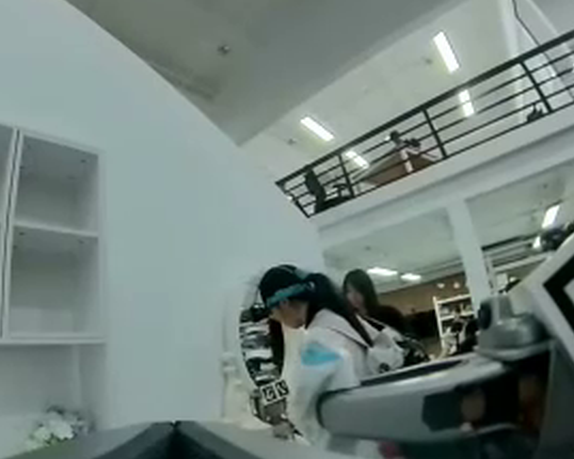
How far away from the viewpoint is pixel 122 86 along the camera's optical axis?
1.479 metres

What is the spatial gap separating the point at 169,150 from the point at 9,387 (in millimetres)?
1333

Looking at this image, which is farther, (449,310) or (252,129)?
(449,310)

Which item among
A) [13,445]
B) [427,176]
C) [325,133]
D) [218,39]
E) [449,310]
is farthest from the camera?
[449,310]

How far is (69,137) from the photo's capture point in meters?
1.109

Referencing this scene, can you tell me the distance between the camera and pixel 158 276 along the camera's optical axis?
4.148 feet

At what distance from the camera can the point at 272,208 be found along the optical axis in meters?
2.258

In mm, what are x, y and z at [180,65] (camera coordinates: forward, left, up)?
(5132, 1675, 2920)

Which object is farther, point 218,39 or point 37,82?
point 218,39

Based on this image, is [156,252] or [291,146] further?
[291,146]

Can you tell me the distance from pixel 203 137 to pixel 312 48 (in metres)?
3.899

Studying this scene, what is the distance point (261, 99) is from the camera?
5.489m

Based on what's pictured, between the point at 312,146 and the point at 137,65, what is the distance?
201.49 inches

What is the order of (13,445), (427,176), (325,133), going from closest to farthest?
1. (13,445)
2. (427,176)
3. (325,133)

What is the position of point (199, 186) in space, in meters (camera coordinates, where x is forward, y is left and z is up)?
(1.695, 0.459, 0.237)

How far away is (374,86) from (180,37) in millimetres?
3472

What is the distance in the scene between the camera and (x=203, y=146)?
1863 millimetres

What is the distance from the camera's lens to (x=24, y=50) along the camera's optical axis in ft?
3.415

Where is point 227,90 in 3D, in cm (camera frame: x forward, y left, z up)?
(571.1, 97.5, 256.8)

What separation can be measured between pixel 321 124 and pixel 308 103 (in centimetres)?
60.0

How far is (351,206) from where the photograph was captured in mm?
4660

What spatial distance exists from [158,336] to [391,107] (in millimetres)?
6027

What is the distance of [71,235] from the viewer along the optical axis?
2.602ft
